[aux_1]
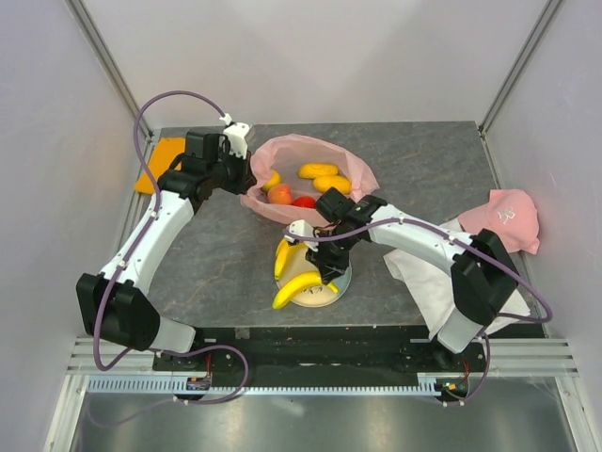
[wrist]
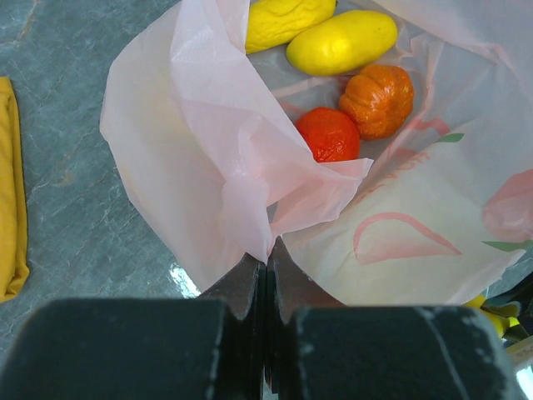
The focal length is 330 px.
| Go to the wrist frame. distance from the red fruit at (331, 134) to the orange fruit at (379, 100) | 64 mm |
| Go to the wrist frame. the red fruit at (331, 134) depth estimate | 317 mm |
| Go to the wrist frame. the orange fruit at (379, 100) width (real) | 72 mm |
